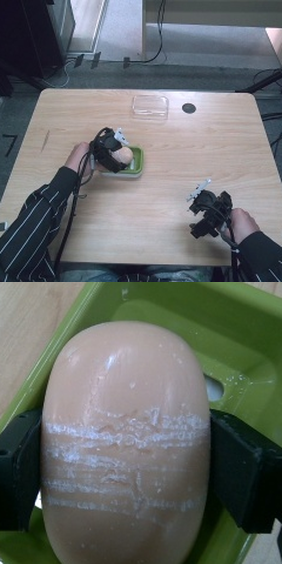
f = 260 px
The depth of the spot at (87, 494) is 7cm.
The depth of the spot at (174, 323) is 12cm.
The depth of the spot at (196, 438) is 8cm.
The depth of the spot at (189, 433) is 8cm.
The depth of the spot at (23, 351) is 13cm.
